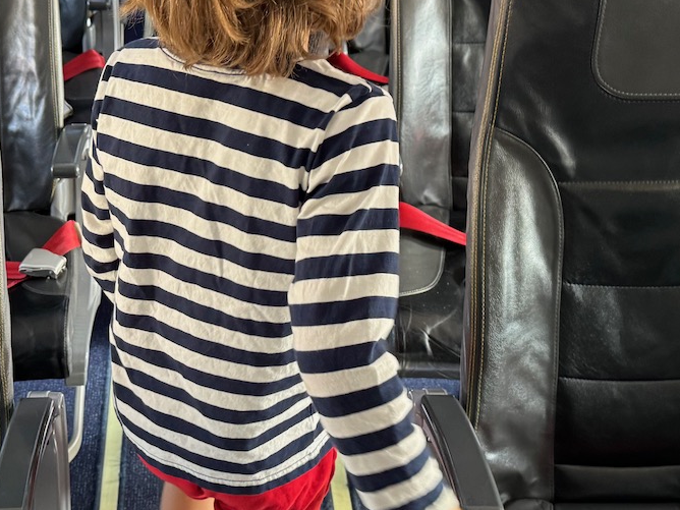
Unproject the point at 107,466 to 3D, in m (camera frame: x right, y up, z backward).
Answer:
(-0.46, -0.42, -2.00)

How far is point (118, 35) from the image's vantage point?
2.71 m

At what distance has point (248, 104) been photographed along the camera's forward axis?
0.93 m

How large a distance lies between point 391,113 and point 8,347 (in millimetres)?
599

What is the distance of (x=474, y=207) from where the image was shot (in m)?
1.29

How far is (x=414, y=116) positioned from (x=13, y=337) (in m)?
0.85

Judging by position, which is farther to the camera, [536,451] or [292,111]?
[536,451]

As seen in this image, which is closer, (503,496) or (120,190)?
(120,190)

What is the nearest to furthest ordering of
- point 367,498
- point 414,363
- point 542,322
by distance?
1. point 367,498
2. point 542,322
3. point 414,363

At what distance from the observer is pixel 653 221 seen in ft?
4.34

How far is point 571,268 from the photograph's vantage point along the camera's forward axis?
1.34m

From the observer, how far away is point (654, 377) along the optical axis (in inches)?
54.5

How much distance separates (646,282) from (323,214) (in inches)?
24.0

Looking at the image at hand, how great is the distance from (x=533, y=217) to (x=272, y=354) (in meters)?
0.44

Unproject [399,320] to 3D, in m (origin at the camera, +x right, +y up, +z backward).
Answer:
(0.09, -0.11, -1.74)

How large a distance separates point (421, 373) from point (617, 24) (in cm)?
72

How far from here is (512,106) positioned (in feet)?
4.13

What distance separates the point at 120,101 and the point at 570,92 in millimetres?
534

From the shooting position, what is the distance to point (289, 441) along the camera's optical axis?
3.62ft

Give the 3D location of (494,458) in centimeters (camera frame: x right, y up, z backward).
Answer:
(19, -26, -134)

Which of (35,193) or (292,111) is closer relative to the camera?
(292,111)

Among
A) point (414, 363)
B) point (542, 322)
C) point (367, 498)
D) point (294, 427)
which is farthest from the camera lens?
point (414, 363)

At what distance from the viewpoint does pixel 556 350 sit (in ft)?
4.43
